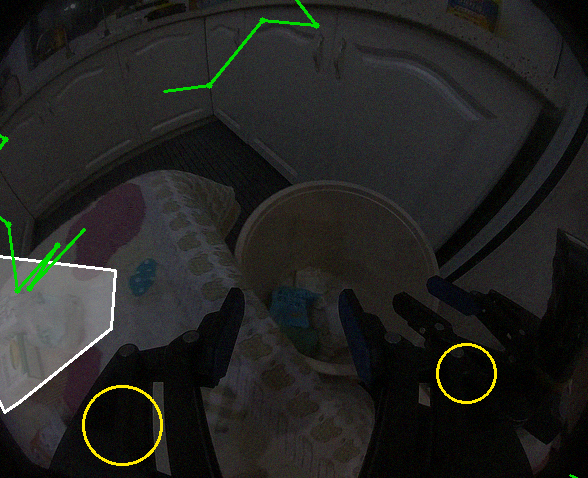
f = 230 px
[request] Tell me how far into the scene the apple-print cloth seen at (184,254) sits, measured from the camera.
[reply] 17.6 cm
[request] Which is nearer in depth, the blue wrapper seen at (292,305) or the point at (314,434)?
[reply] The point at (314,434)
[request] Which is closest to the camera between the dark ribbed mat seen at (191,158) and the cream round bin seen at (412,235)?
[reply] The cream round bin
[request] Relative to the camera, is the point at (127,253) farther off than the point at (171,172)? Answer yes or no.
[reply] No
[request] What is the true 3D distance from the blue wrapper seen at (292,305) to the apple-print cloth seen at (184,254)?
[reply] 26.7 cm
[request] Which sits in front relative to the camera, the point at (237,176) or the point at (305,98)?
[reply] The point at (305,98)
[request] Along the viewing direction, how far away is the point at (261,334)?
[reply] 14.9 cm
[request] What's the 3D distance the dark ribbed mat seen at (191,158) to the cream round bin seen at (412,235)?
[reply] 107.4 cm
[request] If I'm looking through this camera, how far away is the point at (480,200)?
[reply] 30.8 cm
